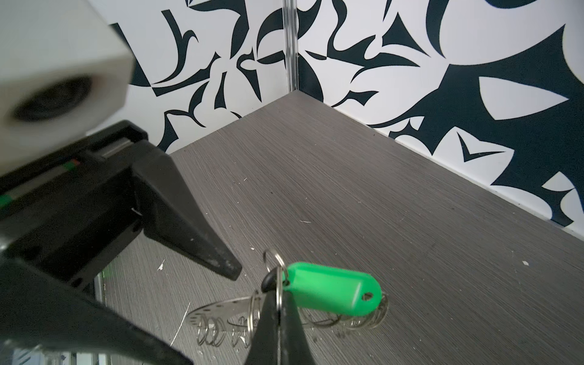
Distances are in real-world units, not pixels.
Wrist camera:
Going straight from the point at 265,145 to the point at 381,59 covers 358 millimetres.
Seen from the camera, the point at 265,145 lies at a depth of 587 millimetres.
In camera coordinates, the point at 345,276 has a depth of 93 millimetres.
The camera sees the point at 279,290 at a depth of 89 millimetres.
